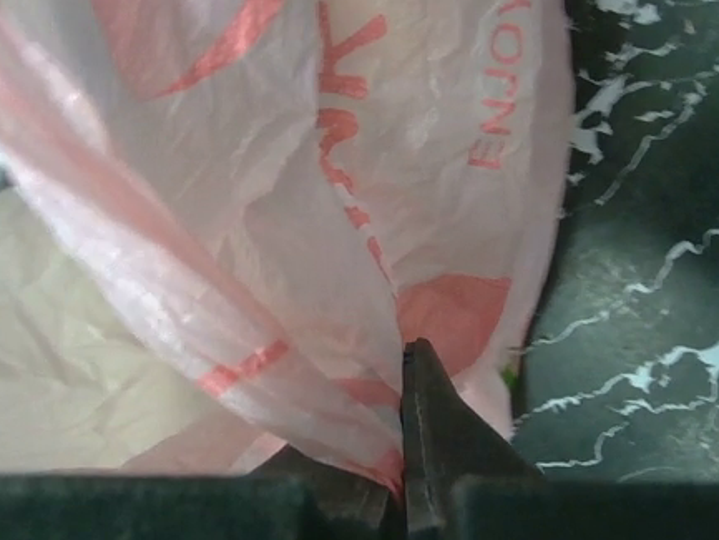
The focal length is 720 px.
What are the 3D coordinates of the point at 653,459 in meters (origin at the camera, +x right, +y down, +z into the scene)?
(0.118, 0.076, 0.282)

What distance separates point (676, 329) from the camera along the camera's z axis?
0.875ft

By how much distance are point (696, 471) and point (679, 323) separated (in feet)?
0.198

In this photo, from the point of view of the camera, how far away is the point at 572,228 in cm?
28.0

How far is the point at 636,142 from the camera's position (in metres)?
0.260

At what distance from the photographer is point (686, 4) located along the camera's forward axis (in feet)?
0.791

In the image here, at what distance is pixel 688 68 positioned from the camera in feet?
0.804

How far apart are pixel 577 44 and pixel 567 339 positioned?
11.6cm

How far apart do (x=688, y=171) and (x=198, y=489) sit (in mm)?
255

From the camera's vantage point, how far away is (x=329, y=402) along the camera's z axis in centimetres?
10.2

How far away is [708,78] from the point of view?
24.2 cm

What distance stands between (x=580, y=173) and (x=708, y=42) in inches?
2.52

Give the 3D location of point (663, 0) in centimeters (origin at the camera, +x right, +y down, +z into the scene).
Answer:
(10.7, -9.5, 24.5)

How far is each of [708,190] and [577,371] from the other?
8.9 centimetres

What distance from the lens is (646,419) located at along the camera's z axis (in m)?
0.280

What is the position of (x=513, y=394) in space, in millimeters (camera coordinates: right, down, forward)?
(67, 54, 308)

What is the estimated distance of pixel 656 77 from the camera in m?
0.251
